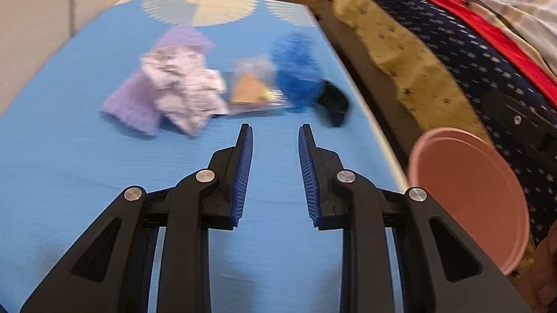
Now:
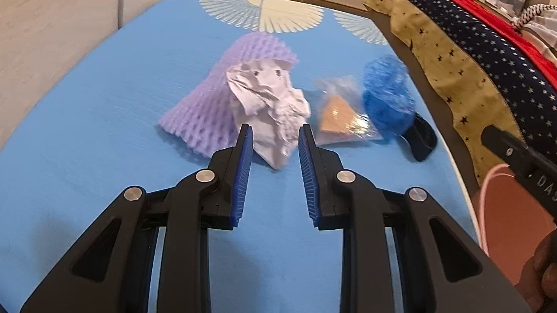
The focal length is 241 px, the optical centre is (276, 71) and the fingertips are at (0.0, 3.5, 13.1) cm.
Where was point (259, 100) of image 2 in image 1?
[168, 77]
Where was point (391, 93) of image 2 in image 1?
[296, 64]
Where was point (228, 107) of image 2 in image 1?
[150, 87]
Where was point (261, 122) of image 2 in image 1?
[174, 96]
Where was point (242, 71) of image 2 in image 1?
[156, 55]
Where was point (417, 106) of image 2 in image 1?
[327, 74]
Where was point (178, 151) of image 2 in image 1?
[117, 129]
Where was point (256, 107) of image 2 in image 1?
[164, 82]
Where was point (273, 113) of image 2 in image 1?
[182, 87]
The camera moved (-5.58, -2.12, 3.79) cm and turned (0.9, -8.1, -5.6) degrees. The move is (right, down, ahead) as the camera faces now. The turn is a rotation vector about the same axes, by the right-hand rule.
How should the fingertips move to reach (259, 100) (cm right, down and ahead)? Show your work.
In image 1: (168, 77)
Lens distortion: too large to triangulate
Depth ≈ 18.0 cm
Right of the camera = (x - centre x) · depth / focal length = (259 - 276) · 18.0 / 241 = -1.3 cm
Down from the camera = (y - centre y) · depth / focal length = (100 - 71) · 18.0 / 241 = 2.2 cm
From the fingertips = (right, down, depth) - fingertips = (-1.3, 2.2, 18.0) - (0.0, 3.5, 13.1) = (-1.3, -1.3, 4.9) cm
Between the fingers? no
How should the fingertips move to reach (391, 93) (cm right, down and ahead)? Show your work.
In image 1: (296, 64)
Lens distortion: too large to triangulate
Depth ≈ 22.5 cm
Right of the camera ≈ 11.7 cm
Down from the camera ≈ 2.2 cm
From the fingertips = (right, down, depth) - fingertips = (11.7, 2.2, 22.5) - (0.0, 3.5, 13.1) = (11.7, -1.3, 9.4) cm
Between the fingers? no
